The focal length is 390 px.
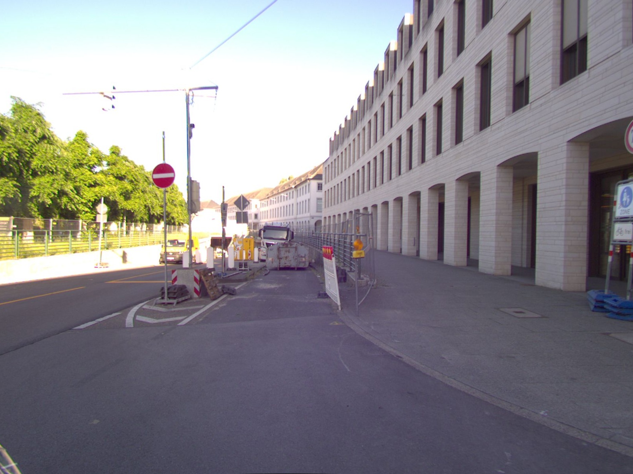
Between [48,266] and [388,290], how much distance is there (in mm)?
16306

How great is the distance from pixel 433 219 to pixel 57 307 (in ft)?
56.7

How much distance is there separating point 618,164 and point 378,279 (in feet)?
25.7

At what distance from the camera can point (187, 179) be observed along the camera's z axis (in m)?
10.4

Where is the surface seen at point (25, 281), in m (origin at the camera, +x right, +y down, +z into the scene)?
(-11.95, 1.79, 15.43)

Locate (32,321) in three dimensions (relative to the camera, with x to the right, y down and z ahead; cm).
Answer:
(-551, 159, 730)

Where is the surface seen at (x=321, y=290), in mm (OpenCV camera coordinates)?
(137, 1661, 12570)

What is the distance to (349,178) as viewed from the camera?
45.8m

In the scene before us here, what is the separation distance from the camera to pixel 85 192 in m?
33.8

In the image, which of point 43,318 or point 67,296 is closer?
point 43,318

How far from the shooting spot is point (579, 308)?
8.17m

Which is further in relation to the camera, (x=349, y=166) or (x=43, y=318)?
(x=349, y=166)

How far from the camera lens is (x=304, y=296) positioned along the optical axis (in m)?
11.2

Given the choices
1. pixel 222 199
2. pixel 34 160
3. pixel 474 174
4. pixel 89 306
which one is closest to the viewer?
pixel 89 306

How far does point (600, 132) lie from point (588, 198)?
61.6 inches

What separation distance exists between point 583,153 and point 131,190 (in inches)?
1618

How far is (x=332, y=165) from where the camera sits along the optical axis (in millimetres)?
58153

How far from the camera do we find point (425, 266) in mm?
18596

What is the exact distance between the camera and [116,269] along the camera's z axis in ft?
78.3

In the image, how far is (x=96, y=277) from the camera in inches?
747

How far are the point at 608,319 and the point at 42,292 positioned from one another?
1475 cm

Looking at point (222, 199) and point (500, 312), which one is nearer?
point (500, 312)

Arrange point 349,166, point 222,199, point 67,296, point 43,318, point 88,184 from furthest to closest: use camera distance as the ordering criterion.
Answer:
point 349,166, point 88,184, point 222,199, point 67,296, point 43,318
